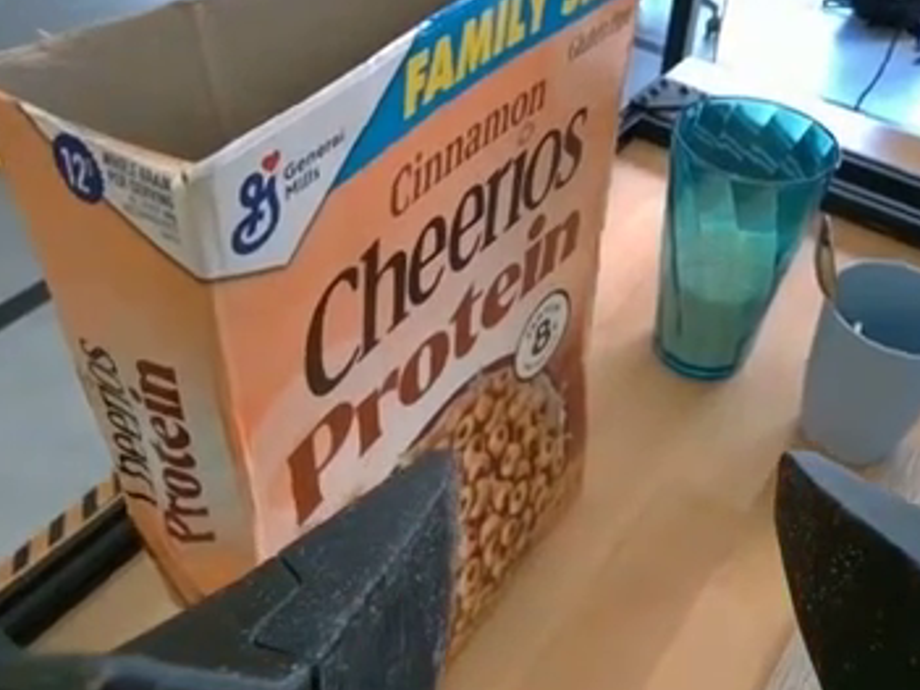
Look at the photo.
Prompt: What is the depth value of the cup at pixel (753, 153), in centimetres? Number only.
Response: 49.5

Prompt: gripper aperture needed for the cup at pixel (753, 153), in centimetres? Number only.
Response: 7.5

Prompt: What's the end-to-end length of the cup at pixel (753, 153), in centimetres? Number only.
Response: 16.7

